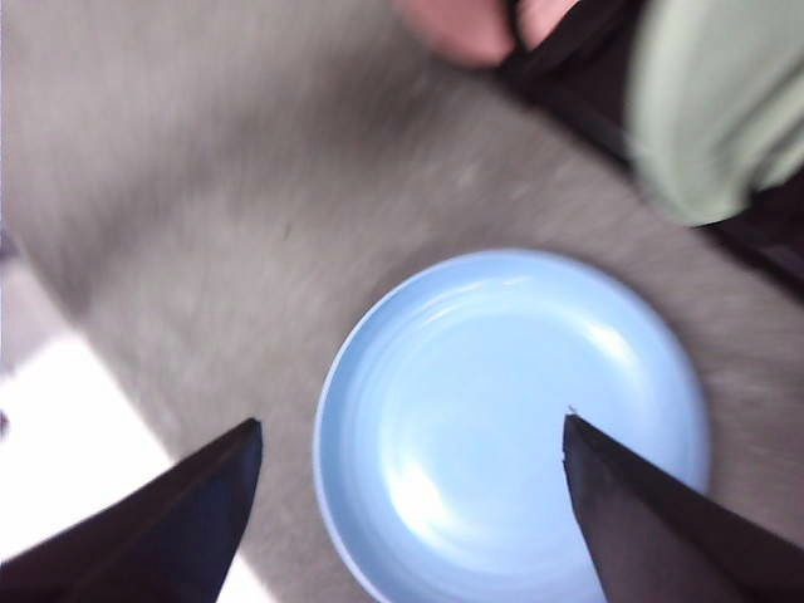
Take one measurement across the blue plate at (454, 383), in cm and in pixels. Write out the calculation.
Physical span: about 19.6 cm
Edge pixels: (317, 426), (705, 426)
Span in pixels = 705 - 317 = 388 px
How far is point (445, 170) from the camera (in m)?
0.378
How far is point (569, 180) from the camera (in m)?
0.354
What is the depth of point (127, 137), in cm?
45.8
